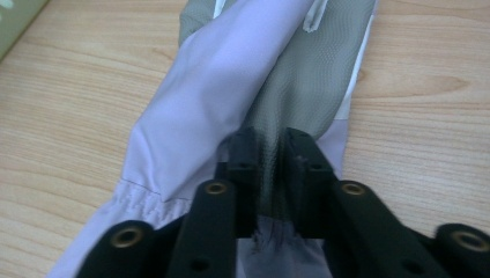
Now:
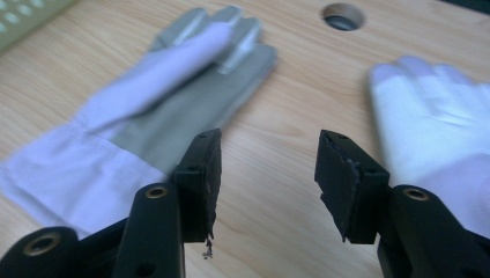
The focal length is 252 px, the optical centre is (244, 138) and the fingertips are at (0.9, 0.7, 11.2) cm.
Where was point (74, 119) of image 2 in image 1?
[120, 183]
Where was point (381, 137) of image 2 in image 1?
out of view
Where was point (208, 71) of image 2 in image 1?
[298, 31]
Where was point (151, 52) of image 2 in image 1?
[190, 34]
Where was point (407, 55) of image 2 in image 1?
out of view
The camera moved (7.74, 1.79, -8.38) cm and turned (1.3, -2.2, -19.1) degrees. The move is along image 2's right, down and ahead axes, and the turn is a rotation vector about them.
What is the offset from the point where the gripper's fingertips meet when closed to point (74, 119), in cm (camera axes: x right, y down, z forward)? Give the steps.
In image 1: (120, 183)
Lens distortion: small
Corrected for the turn = (120, 183) rotated by (-1.3, 2.2, 19.1) degrees = (123, 147)
Parallax in x = 123 − 74 = 49 px
Pixels from centre = 123 − 244 = -121 px
Depth = (focal length × move right − pixels from centre × move ahead) ÷ parallax = (252 × 7.74 − (-121) × (-8.38)) ÷ 49 = (1950.48 − 1013.98) ÷ 49 = 936.5 ÷ 49 = 19.1 cm
Right of the camera ≈ -13.0 cm
Down from the camera ≈ -1.4 cm
Offset = (right, down, depth) − fingertips = (-13.0, -1.4, 19.1) − (0.9, 0.7, 11.2) = (-13.9, -2.1, 7.9) cm
Between the fingers? no
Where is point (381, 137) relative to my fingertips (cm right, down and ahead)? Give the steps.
In image 1: out of view, so can't triangulate
Depth ≈ 19.3 cm
Right of the camera = (x − centre x) × depth ÷ focal length = (381 − 244) × 19.3 ÷ 252 = 10.5 cm
Down from the camera = (y − centre y) × depth ÷ focal length = (137 − 138) × 19.3 ÷ 252 = -0.1 cm
Offset = (right, down, depth) − fingertips = (10.5, -0.1, 19.3) − (0.9, 0.7, 11.2) = (9.6, -0.8, 8.1) cm
Between the fingers? no
